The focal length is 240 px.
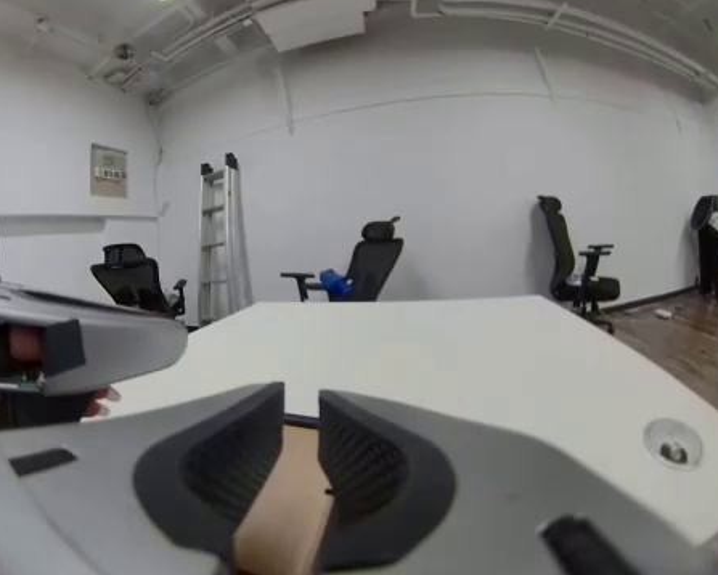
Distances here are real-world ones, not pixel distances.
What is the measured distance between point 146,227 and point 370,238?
8.464ft

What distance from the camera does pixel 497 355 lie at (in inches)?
14.09

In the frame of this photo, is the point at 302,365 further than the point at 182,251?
No

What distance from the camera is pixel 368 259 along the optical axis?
1663 millimetres

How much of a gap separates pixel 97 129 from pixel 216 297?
2.301 m

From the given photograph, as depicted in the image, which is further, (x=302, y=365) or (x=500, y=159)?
(x=500, y=159)

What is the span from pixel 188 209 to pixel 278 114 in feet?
4.862

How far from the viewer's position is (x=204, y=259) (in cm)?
211.6

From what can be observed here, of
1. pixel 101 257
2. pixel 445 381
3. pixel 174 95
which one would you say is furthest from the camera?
pixel 174 95

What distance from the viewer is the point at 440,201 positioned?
6.914 ft

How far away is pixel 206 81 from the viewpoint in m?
1.886

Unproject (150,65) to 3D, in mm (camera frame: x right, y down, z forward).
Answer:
(-2093, -2399, 1304)

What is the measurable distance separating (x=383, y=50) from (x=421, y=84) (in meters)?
0.552

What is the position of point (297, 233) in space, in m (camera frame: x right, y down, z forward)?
(-0.581, -0.522, 2.239)

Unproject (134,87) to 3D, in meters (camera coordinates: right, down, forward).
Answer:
(-2.503, -2.359, 1.457)

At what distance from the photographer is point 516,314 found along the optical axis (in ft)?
1.650

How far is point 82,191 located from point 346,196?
261.6 cm

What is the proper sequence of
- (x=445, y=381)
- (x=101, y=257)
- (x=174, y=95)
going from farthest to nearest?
(x=174, y=95) → (x=101, y=257) → (x=445, y=381)

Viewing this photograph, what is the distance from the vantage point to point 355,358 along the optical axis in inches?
15.28

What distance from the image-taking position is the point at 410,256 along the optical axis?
2.221 m

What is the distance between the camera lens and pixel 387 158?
2.059 m

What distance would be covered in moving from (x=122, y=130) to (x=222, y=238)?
1819 mm
